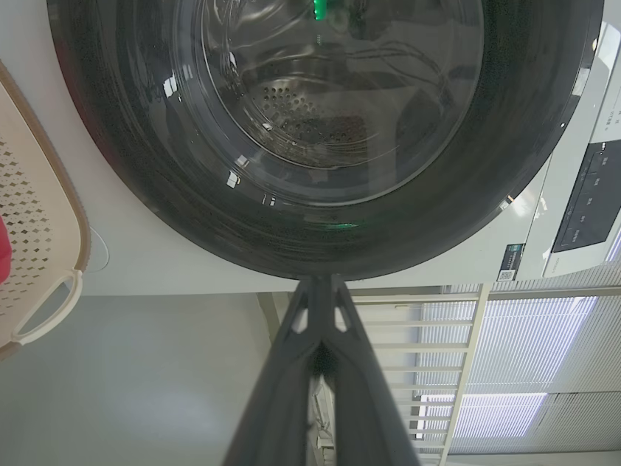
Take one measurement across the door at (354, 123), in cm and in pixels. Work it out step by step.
Real span ≈ 46.9 cm
Endpoints: (85, 123), (562, 123)
Apparent span = 562 - 85 = 477 px
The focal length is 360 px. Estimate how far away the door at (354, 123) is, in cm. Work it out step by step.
Distance from the camera = focal length × real span / apparent span = 360 × 46.9 / 477 = 35.4 cm
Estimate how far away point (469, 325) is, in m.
1.896
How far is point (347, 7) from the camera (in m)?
0.359
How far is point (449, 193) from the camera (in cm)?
40.5
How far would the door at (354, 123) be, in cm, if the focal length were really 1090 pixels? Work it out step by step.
Distance from the camera = focal length × real span / apparent span = 1090 × 46.9 / 477 = 107.2 cm
